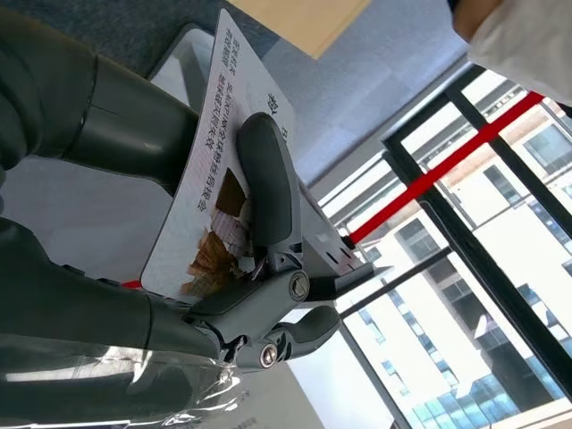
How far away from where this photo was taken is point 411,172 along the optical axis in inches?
125.23

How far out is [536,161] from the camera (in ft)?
8.779

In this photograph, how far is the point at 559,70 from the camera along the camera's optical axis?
650 mm

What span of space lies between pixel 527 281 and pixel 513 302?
17.6cm

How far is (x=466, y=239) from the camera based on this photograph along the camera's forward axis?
111.45 inches

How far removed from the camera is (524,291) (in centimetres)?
268.6

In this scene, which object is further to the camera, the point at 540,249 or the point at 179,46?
the point at 540,249

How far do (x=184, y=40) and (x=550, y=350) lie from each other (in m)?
2.824

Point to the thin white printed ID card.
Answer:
[219, 179]

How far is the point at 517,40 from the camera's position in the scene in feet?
2.199

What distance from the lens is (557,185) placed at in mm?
2619

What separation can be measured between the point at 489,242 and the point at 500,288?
1.084 feet

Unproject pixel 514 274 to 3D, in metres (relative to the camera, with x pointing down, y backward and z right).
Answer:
(0.422, -2.727, 1.591)

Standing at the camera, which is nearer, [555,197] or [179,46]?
[179,46]

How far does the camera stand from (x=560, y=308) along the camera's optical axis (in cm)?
257.0

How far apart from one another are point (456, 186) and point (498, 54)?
241.4 cm

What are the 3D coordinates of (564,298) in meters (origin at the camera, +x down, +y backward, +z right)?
(0.555, -2.568, 1.824)
